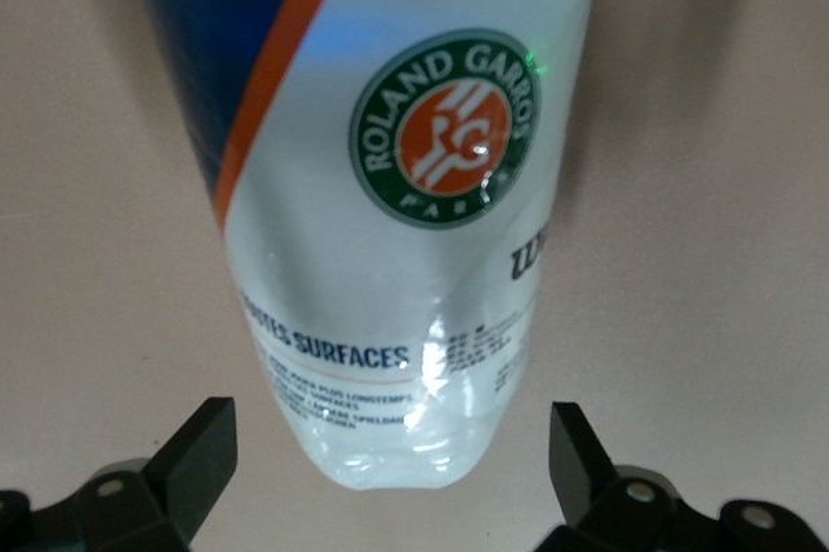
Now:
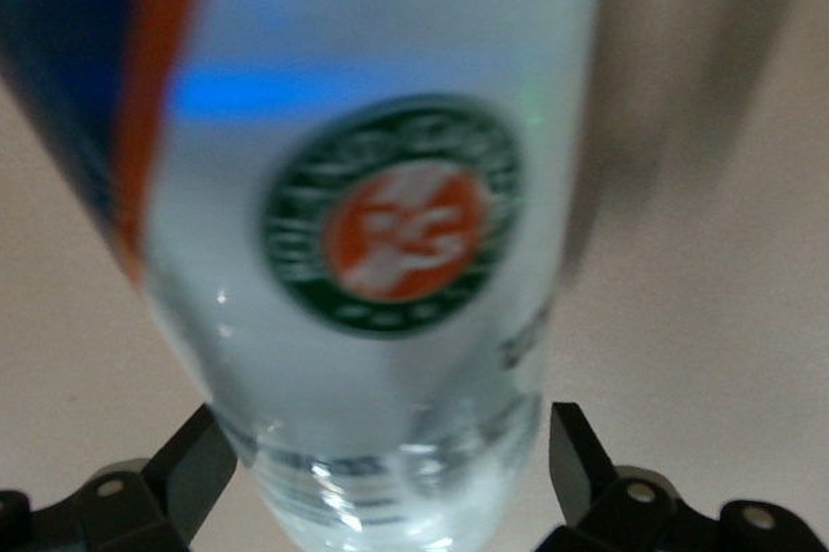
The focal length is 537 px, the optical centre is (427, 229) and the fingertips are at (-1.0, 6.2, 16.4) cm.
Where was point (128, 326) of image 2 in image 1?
[202, 282]
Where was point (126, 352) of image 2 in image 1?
[196, 309]
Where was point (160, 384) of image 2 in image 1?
[222, 341]
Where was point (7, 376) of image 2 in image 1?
[89, 334]
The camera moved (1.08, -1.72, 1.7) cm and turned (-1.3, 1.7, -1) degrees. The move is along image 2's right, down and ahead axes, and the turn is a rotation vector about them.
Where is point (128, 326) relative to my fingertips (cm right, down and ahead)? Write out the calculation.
Same point in image 1: (202, 282)
Lens distortion: small
Without the rotation = (202, 282) rotated by (1.3, -1.7, 1) degrees = (183, 266)
Shift in y = 266 - 326 = -60 px
Pixels from centre = 266 - 229 = 37 px
Depth = (focal length × move down - pixels from centre × move ahead) / shift = (537 × (-1.72) - 37 × 1.7) / (-60) = (-923.64 - 62.9) / (-60) = -986.54 / (-60) = 16.4 cm
Right of the camera = (x - centre x) × depth / focal length = (128 - 427) × 16.4 / 537 = -9.1 cm
Down from the camera = (y - centre y) × depth / focal length = (326 - 229) × 16.4 / 537 = 3.0 cm
Offset = (right, down, depth) - fingertips = (-9.1, 3.0, 16.4) - (-1.0, 6.2, 16.4) = (-8.1, -3.2, 0.0) cm
Would the fingertips close on that exact spot? no
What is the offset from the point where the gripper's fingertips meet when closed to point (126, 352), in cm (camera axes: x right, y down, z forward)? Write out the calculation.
Same point in image 1: (196, 309)
Lens distortion: small
Without the rotation = (196, 309) rotated by (1.3, -1.7, 1) degrees = (176, 293)
Shift in y = 293 - 352 = -59 px
Pixels from centre = 293 - 229 = 64 px
Depth = (focal length × move down - pixels from centre × move ahead) / shift = (537 × (-1.72) - 64 × 1.7) / (-59) = (-923.64 - 108.8) / (-59) = -1032.44 / (-59) = 17.5 cm
Right of the camera = (x - centre x) × depth / focal length = (126 - 427) × 17.5 / 537 = -9.8 cm
Down from the camera = (y - centre y) × depth / focal length = (352 - 229) × 17.5 / 537 = 4.0 cm
Offset = (right, down, depth) - fingertips = (-9.8, 4.0, 17.5) - (-1.0, 6.2, 16.4) = (-8.8, -2.2, 1.1) cm
Would the fingertips close on that exact spot? no
